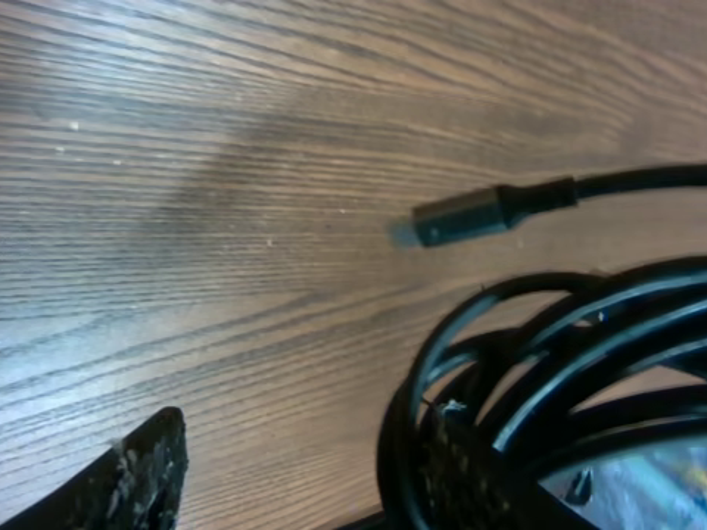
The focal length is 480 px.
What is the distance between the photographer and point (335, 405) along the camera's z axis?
304 millimetres

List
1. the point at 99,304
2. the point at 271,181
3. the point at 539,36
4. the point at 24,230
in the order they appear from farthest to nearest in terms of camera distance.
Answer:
the point at 539,36, the point at 271,181, the point at 99,304, the point at 24,230

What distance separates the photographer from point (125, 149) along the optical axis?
0.588 feet

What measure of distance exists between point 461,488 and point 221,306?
17.4 centimetres

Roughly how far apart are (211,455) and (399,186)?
18.4 cm

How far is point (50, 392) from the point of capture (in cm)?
19.9

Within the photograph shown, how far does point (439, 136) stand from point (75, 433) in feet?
0.776

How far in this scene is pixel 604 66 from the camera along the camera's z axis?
32.1 cm

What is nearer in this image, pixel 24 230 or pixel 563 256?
pixel 24 230

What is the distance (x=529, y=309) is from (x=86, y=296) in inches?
12.51

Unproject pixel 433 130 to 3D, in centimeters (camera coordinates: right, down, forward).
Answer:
(4.2, -7.2, 26.2)

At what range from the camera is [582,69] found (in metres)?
0.310

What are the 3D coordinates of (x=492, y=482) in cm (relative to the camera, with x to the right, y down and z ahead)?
(1.9, 3.0, 6.8)

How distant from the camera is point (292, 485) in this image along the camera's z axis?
31.2 centimetres

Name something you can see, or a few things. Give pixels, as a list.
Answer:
- small dark plug (469, 215)

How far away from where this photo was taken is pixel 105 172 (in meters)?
0.178

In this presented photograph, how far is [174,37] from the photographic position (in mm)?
174

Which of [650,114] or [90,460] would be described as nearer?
[90,460]
